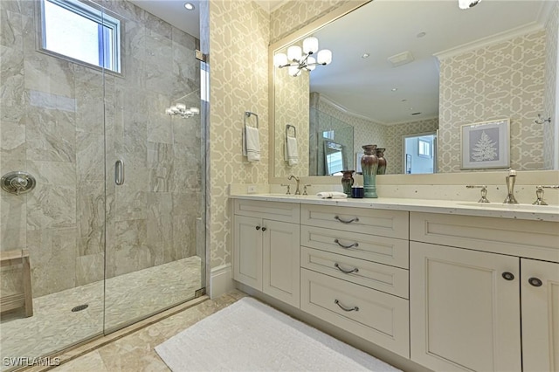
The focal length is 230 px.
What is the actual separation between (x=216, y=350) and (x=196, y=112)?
197cm

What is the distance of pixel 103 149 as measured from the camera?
2.20 meters

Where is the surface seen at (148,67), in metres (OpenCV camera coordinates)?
(-1.43, -1.30, 2.52)

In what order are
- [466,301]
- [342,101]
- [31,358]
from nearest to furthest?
1. [466,301]
2. [31,358]
3. [342,101]

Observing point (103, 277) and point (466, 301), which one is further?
point (103, 277)

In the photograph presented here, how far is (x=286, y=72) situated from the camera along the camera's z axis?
93.7 inches

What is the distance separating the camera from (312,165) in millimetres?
2207

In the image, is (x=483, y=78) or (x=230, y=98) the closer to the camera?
(x=483, y=78)

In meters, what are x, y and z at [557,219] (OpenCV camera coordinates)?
(0.95, 0.11, 0.78)

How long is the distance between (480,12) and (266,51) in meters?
1.78

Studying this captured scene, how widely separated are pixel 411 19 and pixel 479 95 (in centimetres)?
74

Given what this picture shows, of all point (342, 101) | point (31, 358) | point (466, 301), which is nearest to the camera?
point (466, 301)

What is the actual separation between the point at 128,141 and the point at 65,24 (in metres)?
1.12

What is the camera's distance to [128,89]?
2.35 metres

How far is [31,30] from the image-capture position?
74.9 inches

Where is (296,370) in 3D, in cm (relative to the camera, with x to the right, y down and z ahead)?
(9, 97, 121)

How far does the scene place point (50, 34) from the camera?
6.56 ft

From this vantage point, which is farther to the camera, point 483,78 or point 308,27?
point 308,27

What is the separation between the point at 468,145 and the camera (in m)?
1.45

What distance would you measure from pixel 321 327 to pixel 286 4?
291 cm

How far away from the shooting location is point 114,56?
2.29 meters

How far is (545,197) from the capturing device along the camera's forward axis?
120 centimetres

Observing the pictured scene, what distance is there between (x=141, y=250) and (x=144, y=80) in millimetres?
1831
